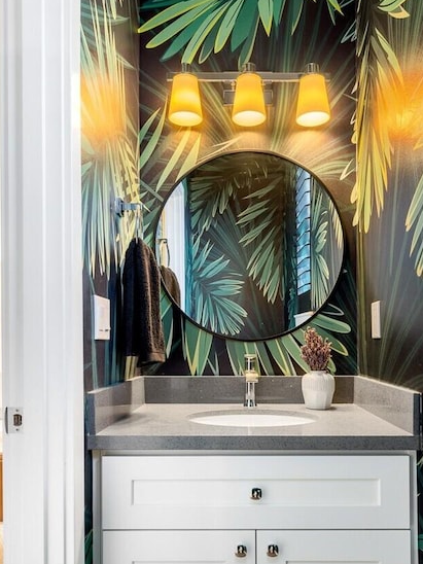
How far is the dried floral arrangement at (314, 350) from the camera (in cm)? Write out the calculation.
Endpoints: (313, 328), (313, 371)
True span ≈ 15.1 cm
Span in pixels = 371 − 328 = 43 px
Focal length ≈ 570 px
Depth = focal length × true span / span in pixels = 570 × 15.1 / 43 = 200.2 cm
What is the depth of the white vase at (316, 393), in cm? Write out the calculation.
Endpoints: (318, 371), (318, 411)
True span ≈ 13.3 cm
Span in pixels = 411 − 371 = 40 px
Depth = focal length × true span / span in pixels = 570 × 13.3 / 40 = 189.5 cm
